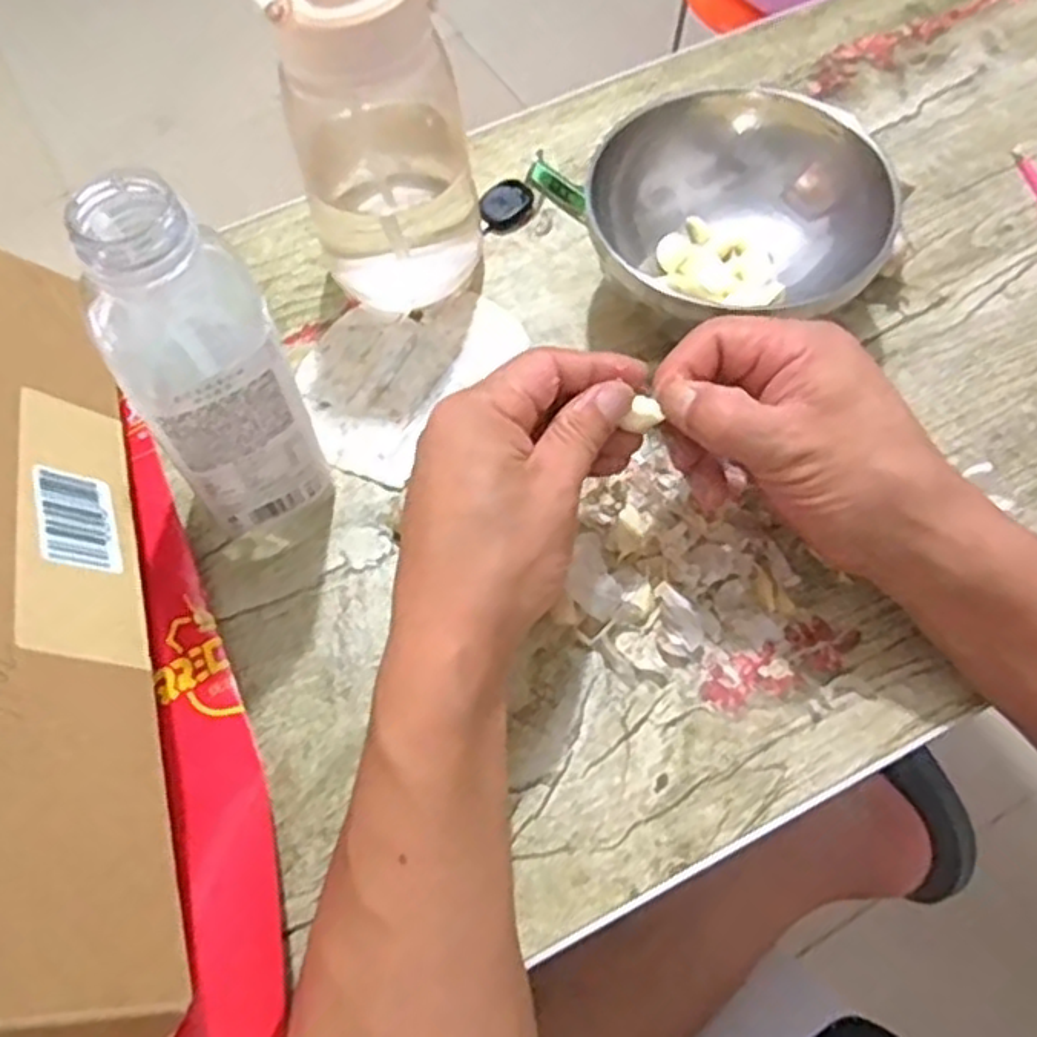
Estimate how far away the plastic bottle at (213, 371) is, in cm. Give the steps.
Opposite edges: (107, 175), (277, 520)
Real size ≈ 15.6 cm
Size in the image = √((277 − 107)² + (520 − 175)²) = 385 px
Focal length ≈ 900 px
Distance = focal length × real size ÷ size in the image = 900 × 15.6 ÷ 385 = 36.5 cm
